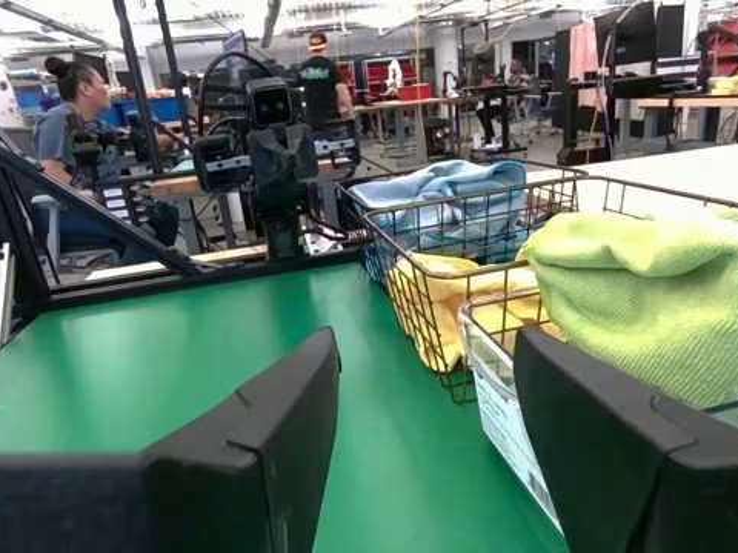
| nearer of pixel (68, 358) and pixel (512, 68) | pixel (68, 358) |
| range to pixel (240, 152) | 0.581 m |
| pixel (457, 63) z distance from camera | 4.813 m |
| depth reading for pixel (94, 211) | 0.699 m |
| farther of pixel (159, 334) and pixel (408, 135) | pixel (408, 135) |
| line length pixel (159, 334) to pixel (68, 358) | 0.100 m |
